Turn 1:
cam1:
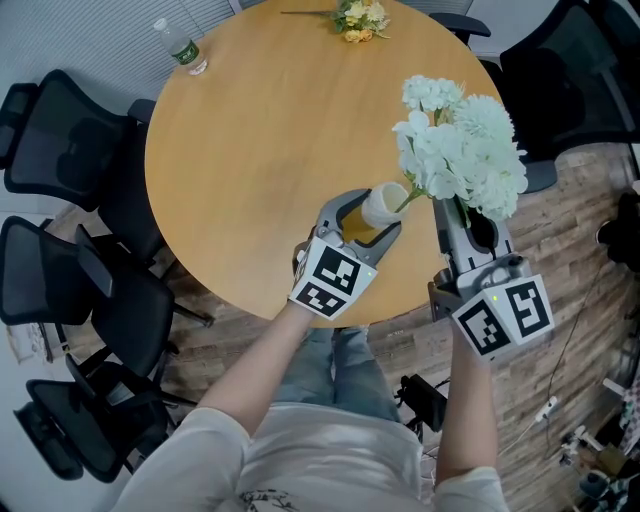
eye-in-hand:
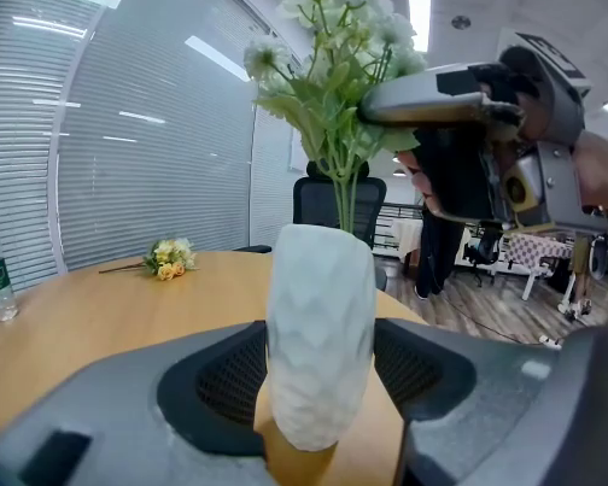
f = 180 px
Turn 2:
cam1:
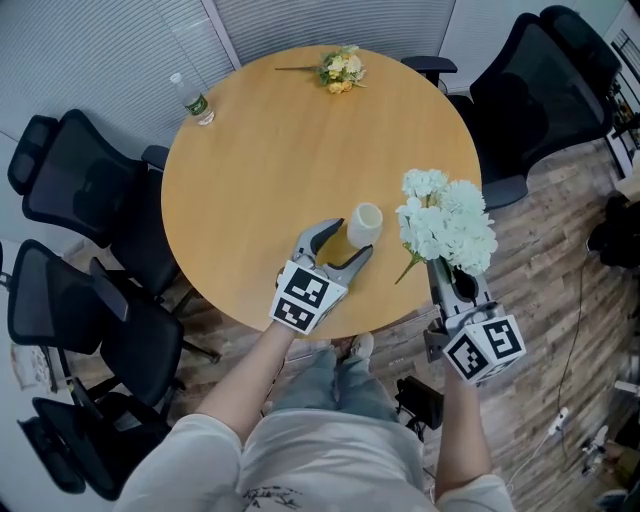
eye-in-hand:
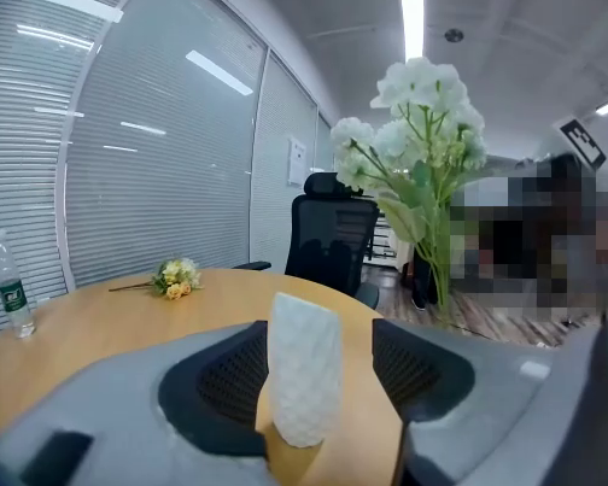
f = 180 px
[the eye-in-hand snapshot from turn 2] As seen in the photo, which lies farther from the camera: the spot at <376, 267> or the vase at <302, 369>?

spot at <376, 267>

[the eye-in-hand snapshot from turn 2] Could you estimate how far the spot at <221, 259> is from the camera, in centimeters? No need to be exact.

117

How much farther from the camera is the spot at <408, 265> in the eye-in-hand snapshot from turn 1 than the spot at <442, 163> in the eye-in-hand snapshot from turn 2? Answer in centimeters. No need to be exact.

222

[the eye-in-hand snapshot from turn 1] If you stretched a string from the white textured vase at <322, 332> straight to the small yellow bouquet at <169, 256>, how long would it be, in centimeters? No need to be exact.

57

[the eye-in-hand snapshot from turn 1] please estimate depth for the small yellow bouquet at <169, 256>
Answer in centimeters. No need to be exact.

48

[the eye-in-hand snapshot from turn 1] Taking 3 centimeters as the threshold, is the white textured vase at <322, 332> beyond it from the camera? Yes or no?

Yes.

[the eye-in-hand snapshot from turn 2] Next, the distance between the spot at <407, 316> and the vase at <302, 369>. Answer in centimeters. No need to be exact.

193

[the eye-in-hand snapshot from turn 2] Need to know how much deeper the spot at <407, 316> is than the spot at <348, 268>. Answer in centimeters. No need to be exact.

72

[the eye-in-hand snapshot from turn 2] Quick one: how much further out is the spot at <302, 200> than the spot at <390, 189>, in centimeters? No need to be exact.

96

